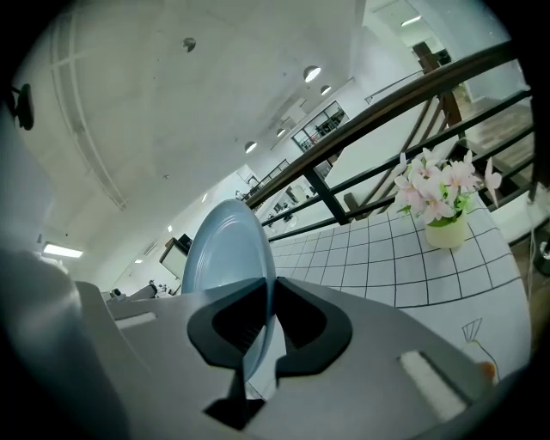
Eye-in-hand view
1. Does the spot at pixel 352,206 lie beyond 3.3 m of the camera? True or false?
false
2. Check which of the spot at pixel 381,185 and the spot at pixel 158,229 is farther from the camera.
Between the spot at pixel 381,185 and the spot at pixel 158,229, the one lying at greater depth is the spot at pixel 158,229.
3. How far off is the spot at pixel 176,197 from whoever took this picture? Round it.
In this image, the depth of the spot at pixel 176,197 is roughly 3.5 m.
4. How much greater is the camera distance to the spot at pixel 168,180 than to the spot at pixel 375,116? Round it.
The additional distance from the camera to the spot at pixel 168,180, beyond the spot at pixel 375,116, is 2.9 m.
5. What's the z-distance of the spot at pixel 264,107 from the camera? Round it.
From the look of it, the spot at pixel 264,107 is 4.1 m from the camera.
